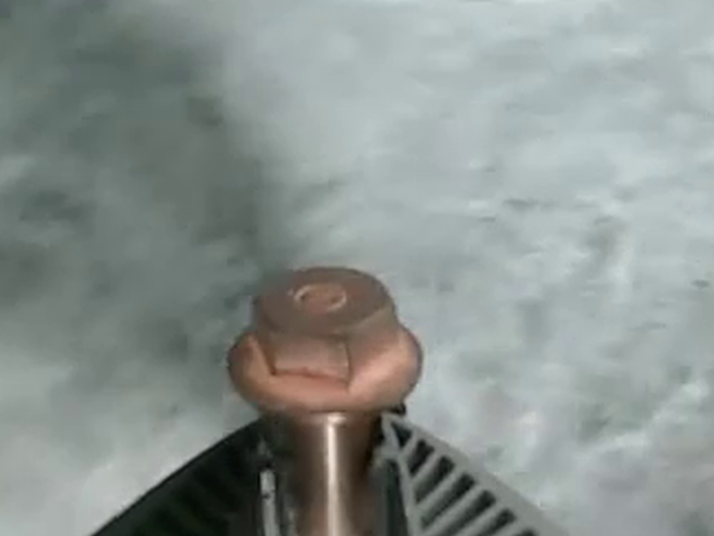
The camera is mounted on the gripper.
- the bolt at column 327, row 495 distance from lens: 11.4 centimetres.
- distance camera to pixel column 212, row 501: 11.0 centimetres.
- depth of pixel column 142, row 49: 13.3 centimetres.
- nearer to lens (pixel column 666, row 506 / pixel column 124, row 140): Pixel column 124, row 140.
- Euclidean pixel column 682, row 369–pixel column 142, row 49: 9.3 centimetres.
- pixel column 682, row 369 depth value: 15.4 centimetres.
- pixel column 223, row 153 z-depth: 13.7 centimetres.
